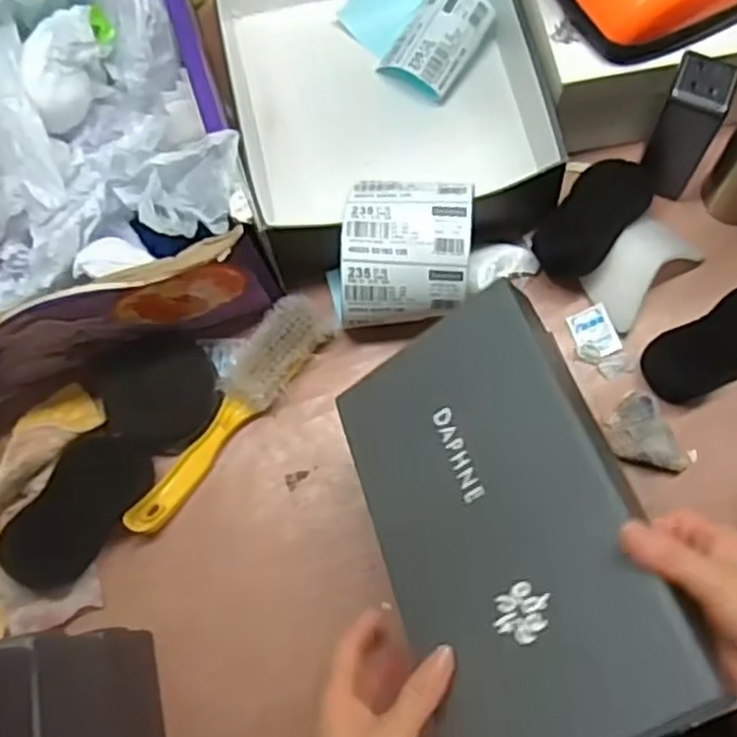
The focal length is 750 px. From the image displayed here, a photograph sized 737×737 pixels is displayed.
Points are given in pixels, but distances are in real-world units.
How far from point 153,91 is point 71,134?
0.08 meters

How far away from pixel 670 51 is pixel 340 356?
379 mm

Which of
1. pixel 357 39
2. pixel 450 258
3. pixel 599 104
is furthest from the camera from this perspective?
pixel 357 39

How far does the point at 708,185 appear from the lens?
680 mm

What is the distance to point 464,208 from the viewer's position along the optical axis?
60.3 centimetres

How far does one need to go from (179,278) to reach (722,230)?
1.602ft

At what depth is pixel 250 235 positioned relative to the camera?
58.4 cm

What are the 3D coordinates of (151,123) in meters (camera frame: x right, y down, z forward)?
(-0.165, -0.193, 0.640)

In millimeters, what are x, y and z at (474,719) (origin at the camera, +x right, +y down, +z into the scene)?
(63, 200, 415)

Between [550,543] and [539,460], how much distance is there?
5.1 centimetres

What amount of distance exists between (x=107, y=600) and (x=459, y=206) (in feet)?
1.40

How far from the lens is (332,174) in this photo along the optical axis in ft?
2.44

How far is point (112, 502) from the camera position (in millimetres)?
640

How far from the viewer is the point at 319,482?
65.3 centimetres

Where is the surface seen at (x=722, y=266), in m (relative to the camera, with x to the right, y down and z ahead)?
(0.331, -0.094, 0.663)

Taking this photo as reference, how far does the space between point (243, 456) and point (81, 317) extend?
166mm

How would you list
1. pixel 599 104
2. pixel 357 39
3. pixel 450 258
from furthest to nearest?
pixel 357 39 > pixel 599 104 > pixel 450 258

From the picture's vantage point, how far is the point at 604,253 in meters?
0.66

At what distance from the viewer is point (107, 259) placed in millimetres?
582

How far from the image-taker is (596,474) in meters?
0.42

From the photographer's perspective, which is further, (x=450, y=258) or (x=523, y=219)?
(x=523, y=219)
